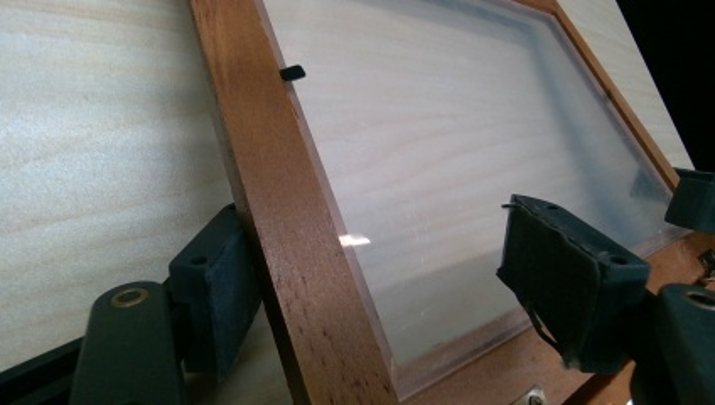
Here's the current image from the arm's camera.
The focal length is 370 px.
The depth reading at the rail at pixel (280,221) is 0.070 m.
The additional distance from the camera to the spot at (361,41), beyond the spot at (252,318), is 0.083 m.
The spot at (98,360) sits 0.050 m from the camera.
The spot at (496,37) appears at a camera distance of 0.237 m.
